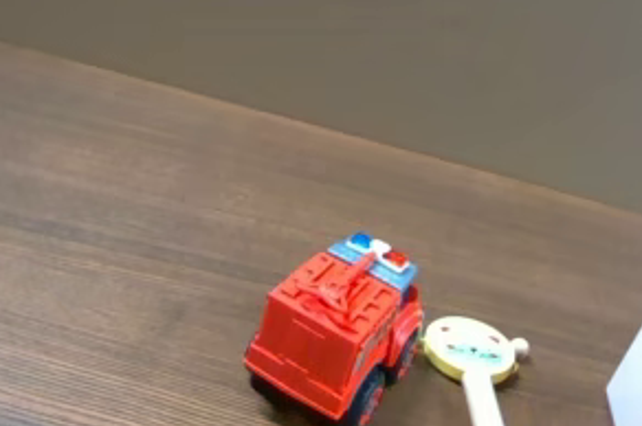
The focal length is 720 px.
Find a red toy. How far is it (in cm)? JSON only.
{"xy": [341, 319], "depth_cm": 29.8}
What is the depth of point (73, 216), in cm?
42.9
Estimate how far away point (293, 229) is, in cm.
47.4
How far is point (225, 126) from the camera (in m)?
0.59
